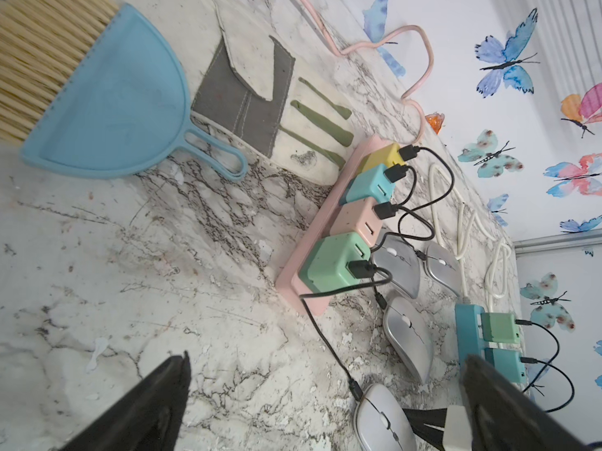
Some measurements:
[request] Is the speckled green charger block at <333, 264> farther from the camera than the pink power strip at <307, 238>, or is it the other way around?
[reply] The pink power strip.
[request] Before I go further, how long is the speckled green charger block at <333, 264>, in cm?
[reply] About 5.8 cm.
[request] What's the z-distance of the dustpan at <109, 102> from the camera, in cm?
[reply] About 17.4 cm.
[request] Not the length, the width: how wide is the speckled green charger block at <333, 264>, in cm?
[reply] About 4.1 cm.
